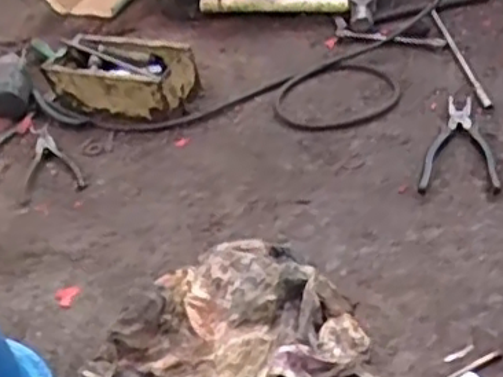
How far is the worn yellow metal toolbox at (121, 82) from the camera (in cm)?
118.0
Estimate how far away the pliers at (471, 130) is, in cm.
103.7
